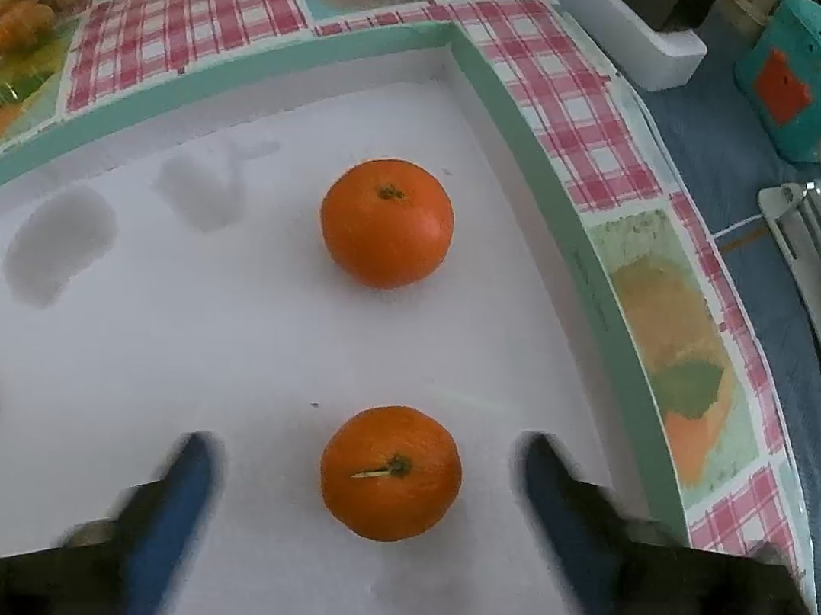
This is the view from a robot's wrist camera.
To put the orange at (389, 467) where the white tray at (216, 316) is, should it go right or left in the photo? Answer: left
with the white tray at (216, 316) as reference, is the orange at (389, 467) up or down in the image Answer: down
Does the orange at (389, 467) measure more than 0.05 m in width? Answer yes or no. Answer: no
